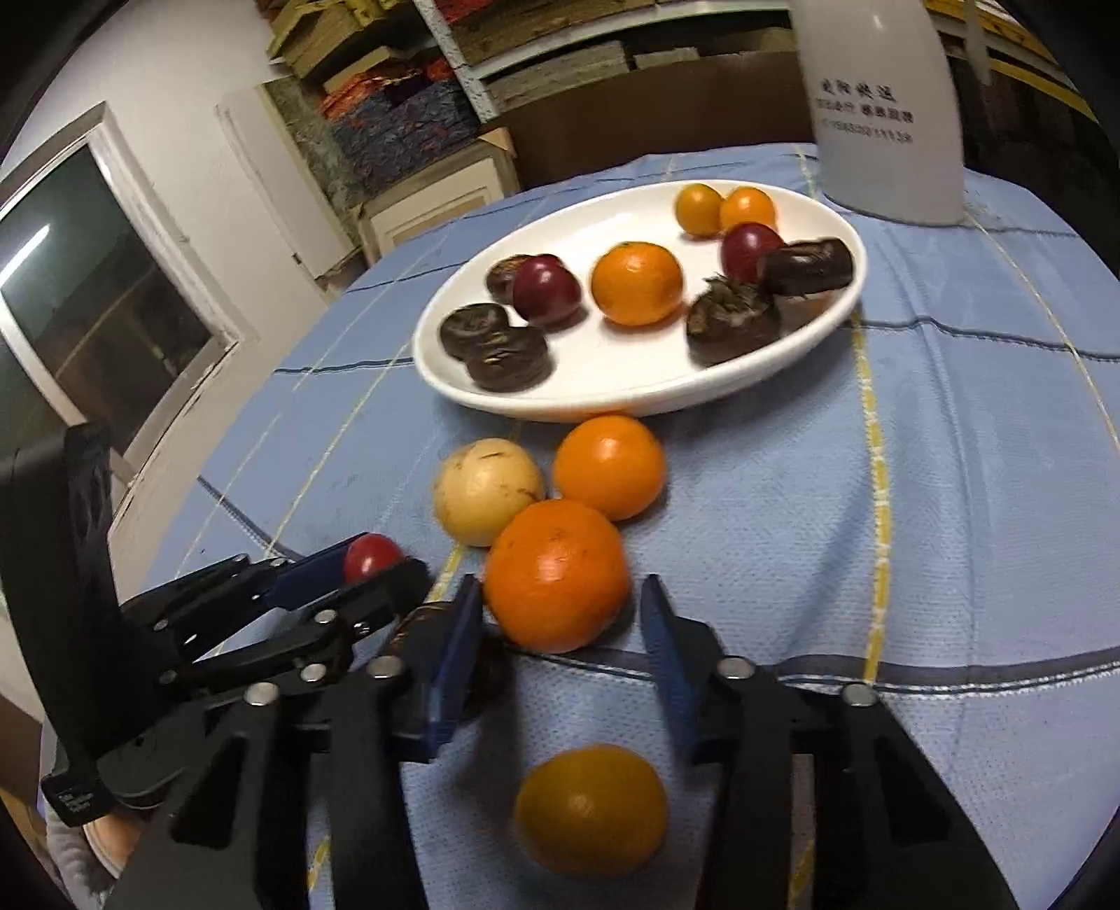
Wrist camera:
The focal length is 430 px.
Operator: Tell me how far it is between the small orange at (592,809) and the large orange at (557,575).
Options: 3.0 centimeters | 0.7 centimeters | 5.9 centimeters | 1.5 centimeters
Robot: 5.9 centimeters
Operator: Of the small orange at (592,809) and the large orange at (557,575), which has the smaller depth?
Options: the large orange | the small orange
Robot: the small orange
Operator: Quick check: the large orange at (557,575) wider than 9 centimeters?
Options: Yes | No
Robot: No
